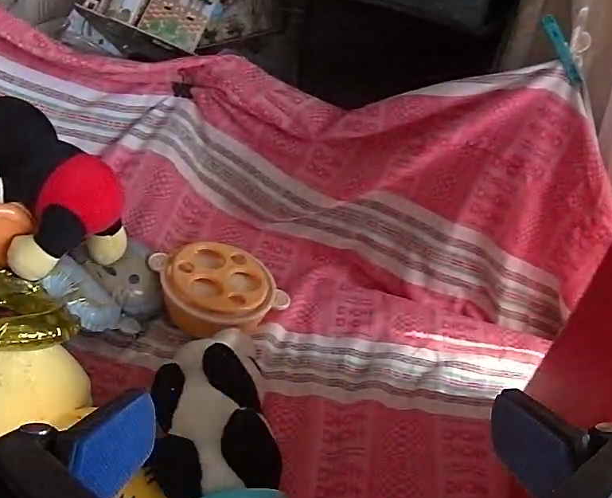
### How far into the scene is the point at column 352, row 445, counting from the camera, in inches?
Maybe 18.0 in.

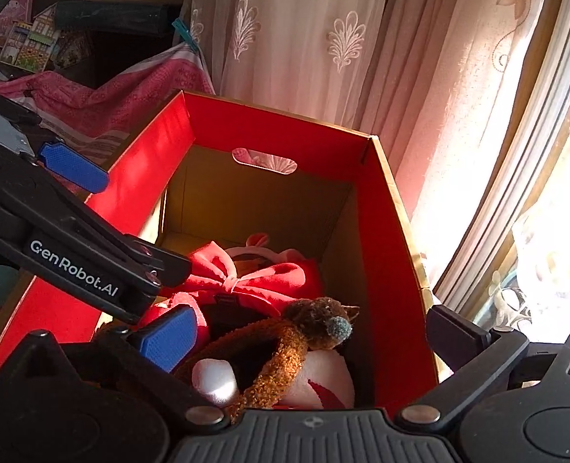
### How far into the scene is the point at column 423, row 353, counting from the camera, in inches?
Maybe 8.6 in.

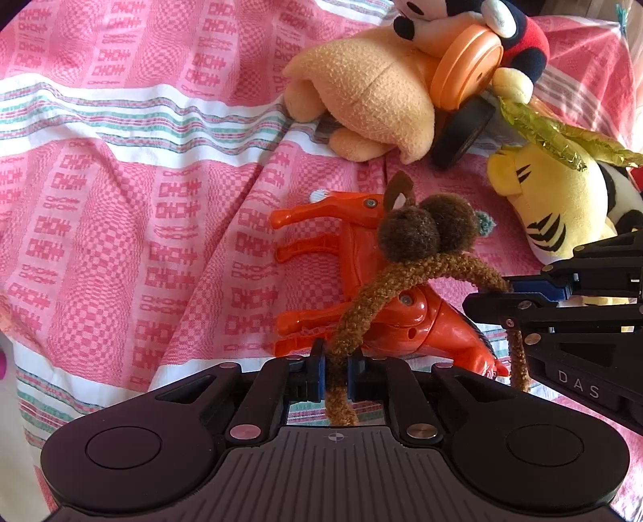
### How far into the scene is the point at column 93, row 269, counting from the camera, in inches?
Maybe 5.9 in.

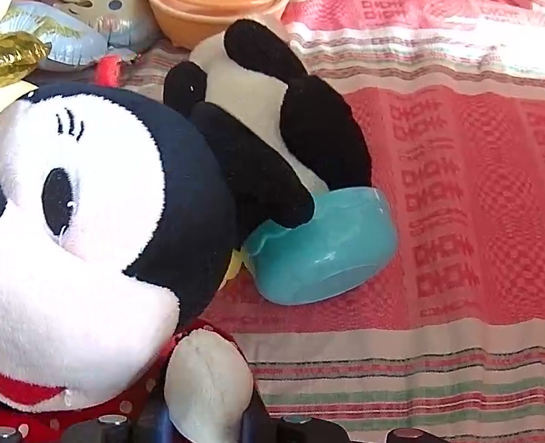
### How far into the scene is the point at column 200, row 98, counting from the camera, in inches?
Maybe 9.8 in.

